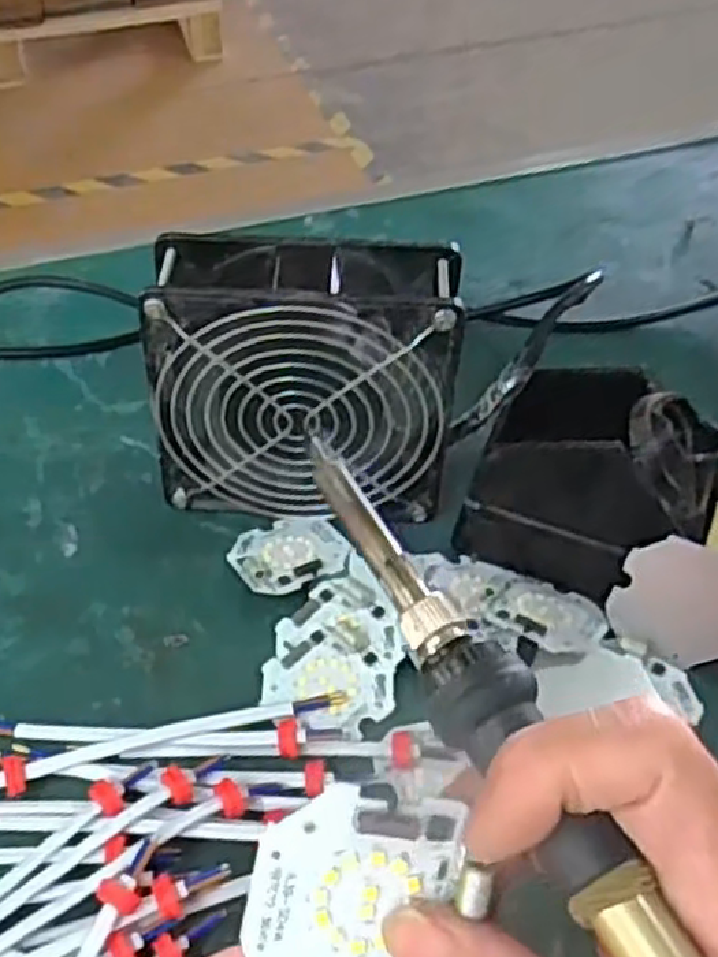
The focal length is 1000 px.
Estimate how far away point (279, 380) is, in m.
0.386
